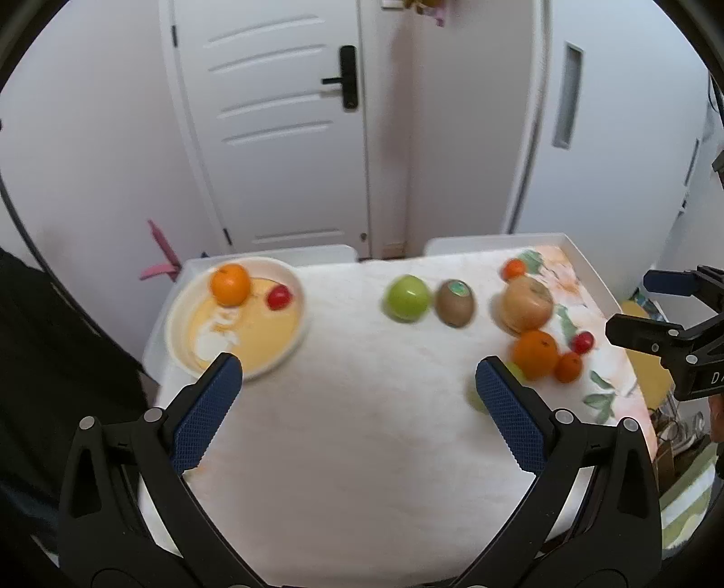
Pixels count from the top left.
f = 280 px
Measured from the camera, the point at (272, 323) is 336 millimeters away.
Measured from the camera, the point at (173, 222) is 933 millimeters away.
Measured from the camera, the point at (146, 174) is 734 millimeters away.
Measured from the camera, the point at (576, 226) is 484 millimeters away.
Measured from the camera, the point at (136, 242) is 705 millimeters away.
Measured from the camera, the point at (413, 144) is 1056 millimeters away.
